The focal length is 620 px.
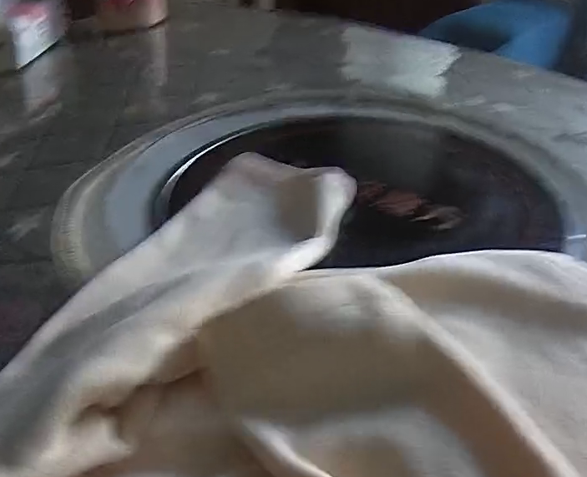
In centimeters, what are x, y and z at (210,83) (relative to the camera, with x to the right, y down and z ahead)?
(-7.2, -13.3, 51.8)

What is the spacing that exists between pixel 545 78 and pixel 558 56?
1.17 m

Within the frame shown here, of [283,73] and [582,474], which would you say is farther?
[283,73]

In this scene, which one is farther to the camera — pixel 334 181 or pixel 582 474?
pixel 334 181

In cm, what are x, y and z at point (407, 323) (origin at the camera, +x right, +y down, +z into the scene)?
(3.4, 2.5, 18.1)

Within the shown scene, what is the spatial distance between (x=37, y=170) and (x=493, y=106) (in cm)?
34.6

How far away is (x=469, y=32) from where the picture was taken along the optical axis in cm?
126.7

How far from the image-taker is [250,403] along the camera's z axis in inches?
6.81

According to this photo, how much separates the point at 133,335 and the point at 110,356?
0.41 inches

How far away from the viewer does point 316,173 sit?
13.94 inches

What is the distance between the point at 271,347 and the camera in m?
0.18

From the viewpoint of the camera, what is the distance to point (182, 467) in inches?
6.27

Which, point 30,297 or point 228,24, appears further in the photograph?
point 228,24

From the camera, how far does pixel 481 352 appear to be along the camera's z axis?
195mm

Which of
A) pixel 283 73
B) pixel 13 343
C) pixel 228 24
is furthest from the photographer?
pixel 228 24

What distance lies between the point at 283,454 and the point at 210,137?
303mm

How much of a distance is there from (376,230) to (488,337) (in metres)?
0.13

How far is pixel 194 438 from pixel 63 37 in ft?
2.20

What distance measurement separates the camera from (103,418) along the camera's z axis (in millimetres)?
168

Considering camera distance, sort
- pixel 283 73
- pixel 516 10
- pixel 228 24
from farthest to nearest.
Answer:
pixel 516 10
pixel 228 24
pixel 283 73

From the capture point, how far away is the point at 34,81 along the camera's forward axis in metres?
0.57

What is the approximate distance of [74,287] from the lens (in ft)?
0.91

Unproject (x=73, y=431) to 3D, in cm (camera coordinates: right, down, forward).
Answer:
(-6.3, 5.1, 16.1)
